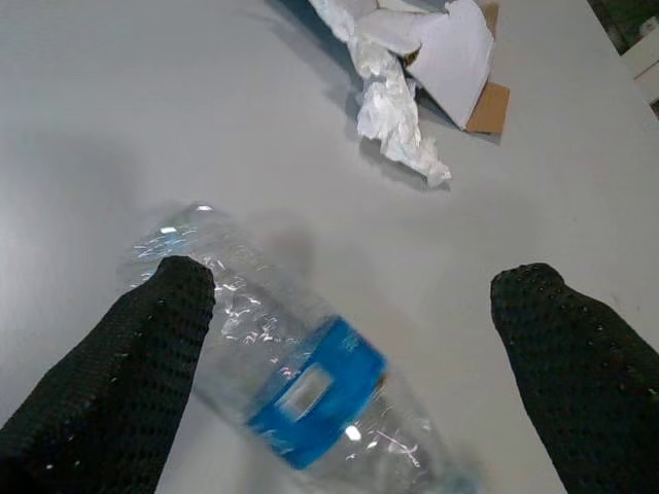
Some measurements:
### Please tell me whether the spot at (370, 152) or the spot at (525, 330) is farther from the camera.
The spot at (370, 152).

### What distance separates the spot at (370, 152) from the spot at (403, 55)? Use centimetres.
6.6 centimeters.

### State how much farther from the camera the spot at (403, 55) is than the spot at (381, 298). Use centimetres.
5.1 centimeters.

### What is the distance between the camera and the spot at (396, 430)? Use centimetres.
17.7 centimeters.

